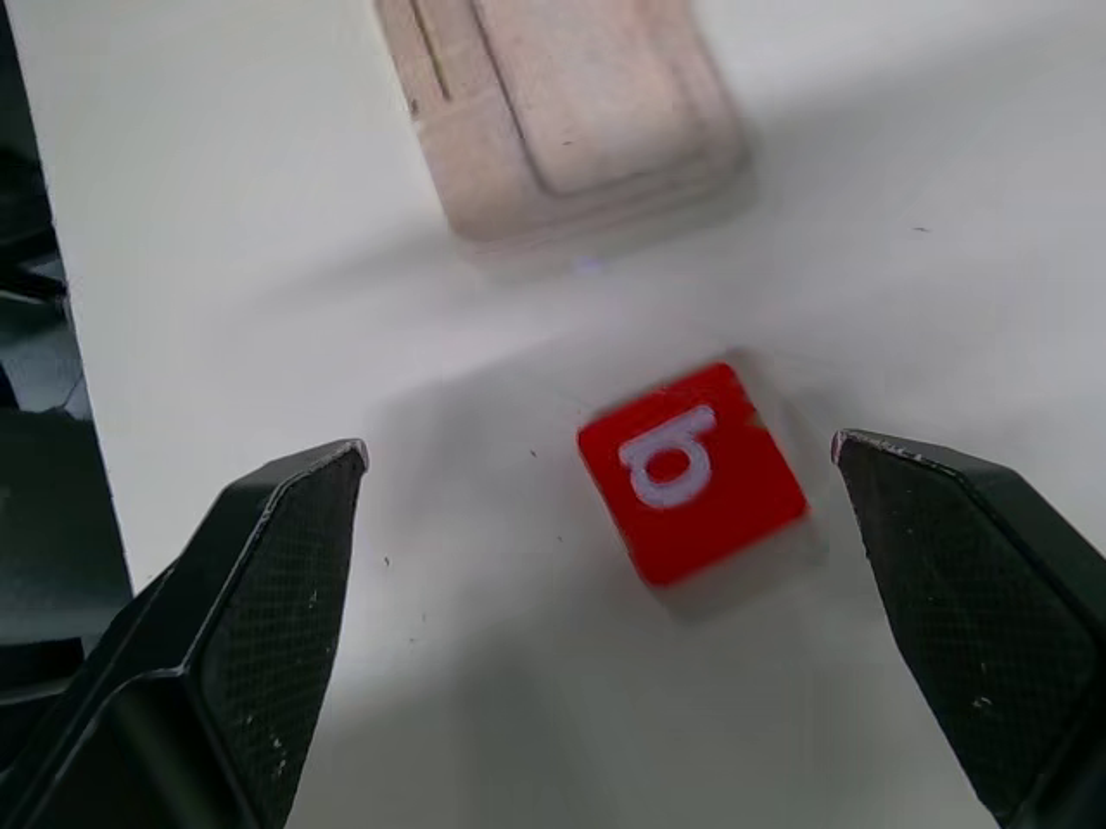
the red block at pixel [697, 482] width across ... 3 cm
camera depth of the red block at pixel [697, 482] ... 12 cm
